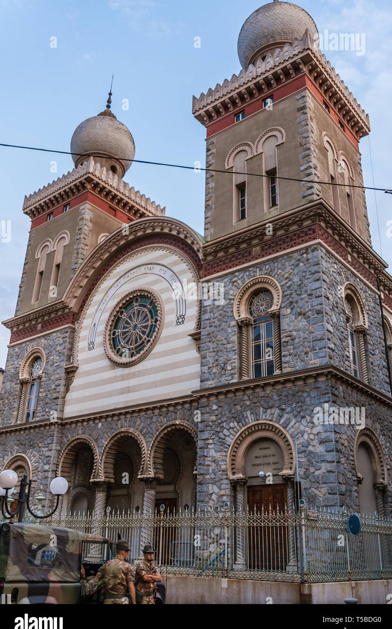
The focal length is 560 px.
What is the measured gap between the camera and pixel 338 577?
43.0 ft

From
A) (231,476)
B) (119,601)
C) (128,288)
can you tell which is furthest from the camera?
(128,288)

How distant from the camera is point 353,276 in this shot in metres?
19.8

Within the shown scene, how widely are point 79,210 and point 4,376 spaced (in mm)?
9100

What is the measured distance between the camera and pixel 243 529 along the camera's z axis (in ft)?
54.4

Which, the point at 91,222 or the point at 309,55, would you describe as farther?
the point at 91,222

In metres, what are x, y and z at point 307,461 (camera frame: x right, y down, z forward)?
(3.13, 4.13, 15.61)

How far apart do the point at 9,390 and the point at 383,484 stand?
17626 mm

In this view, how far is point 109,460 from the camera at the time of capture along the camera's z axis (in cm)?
2178

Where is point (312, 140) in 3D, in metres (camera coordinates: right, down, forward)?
(4.15, -6.21, 19.78)

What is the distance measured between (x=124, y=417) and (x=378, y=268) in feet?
37.7

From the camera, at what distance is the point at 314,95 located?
21091mm

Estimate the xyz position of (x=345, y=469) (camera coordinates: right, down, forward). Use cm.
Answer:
(417, 432, 1551)

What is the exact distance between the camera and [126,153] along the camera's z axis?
1234 inches

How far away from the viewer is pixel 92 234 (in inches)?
1099

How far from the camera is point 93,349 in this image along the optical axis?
2433 centimetres

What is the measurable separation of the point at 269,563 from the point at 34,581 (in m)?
9.05

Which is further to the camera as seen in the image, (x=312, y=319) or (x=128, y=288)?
(x=128, y=288)

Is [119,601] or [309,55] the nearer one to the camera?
[119,601]

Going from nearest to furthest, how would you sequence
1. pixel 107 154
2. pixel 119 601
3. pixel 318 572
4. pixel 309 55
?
1. pixel 119 601
2. pixel 318 572
3. pixel 309 55
4. pixel 107 154

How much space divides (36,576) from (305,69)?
751 inches

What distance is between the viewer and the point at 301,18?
2423cm

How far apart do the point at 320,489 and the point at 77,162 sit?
23.6 metres
